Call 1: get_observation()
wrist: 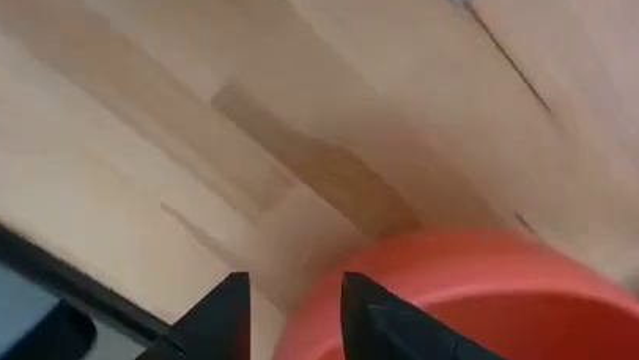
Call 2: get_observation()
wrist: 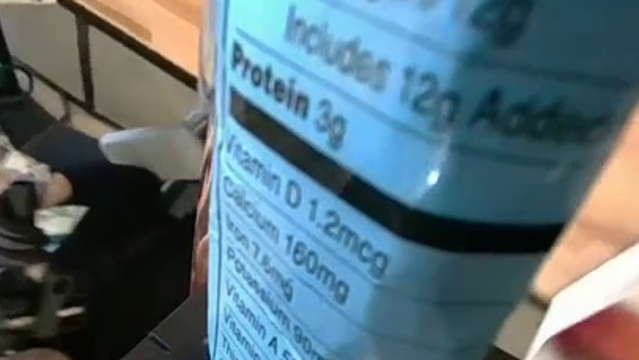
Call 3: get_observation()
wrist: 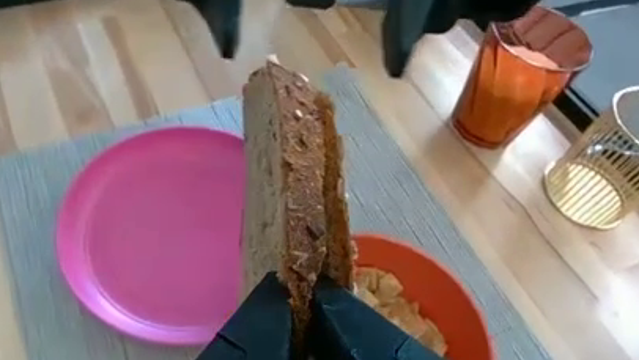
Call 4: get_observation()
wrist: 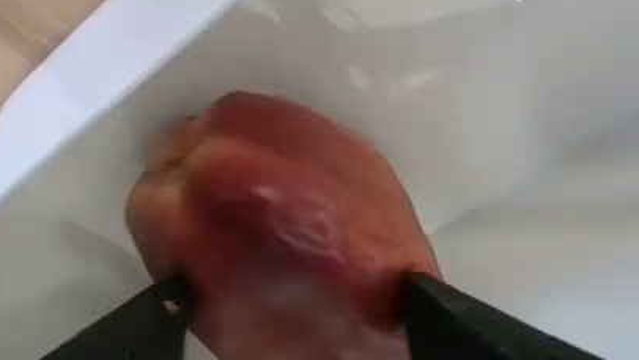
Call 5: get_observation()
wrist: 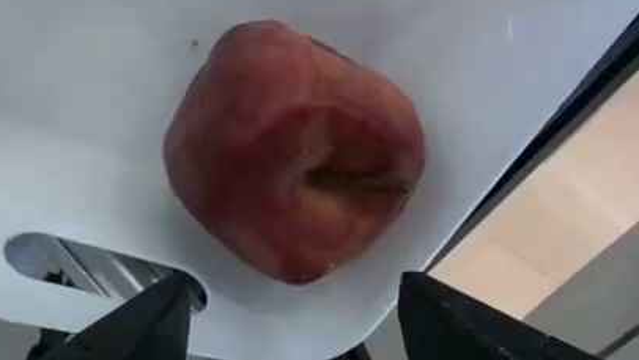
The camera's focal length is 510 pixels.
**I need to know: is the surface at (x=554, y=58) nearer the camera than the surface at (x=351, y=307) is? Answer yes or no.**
Yes

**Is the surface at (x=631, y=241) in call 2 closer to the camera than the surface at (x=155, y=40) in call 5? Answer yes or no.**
No

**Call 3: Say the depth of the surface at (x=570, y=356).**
About 41.3 cm

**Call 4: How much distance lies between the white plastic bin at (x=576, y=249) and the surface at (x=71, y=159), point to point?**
About 13.5 cm

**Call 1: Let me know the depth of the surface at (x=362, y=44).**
About 17.7 cm

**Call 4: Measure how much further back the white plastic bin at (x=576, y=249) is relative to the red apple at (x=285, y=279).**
About 5.3 cm

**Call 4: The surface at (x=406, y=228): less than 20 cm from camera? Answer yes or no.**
Yes

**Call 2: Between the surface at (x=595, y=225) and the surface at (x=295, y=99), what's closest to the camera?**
The surface at (x=295, y=99)

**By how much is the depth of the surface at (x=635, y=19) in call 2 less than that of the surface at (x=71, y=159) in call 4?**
5.7 cm

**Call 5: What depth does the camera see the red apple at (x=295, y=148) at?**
About 12.1 cm

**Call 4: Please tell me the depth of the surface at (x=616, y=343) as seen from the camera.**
About 13.5 cm

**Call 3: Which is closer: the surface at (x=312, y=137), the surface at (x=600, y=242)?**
The surface at (x=312, y=137)

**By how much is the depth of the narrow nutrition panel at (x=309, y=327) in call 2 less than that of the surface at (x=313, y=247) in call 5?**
6.8 cm

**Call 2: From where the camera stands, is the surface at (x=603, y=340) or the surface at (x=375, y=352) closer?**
The surface at (x=375, y=352)

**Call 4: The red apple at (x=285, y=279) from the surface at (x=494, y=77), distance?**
About 7.0 cm

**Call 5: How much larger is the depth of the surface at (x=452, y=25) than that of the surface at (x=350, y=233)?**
About 2.6 cm

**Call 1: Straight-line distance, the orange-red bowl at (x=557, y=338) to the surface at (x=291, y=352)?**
About 11.4 cm

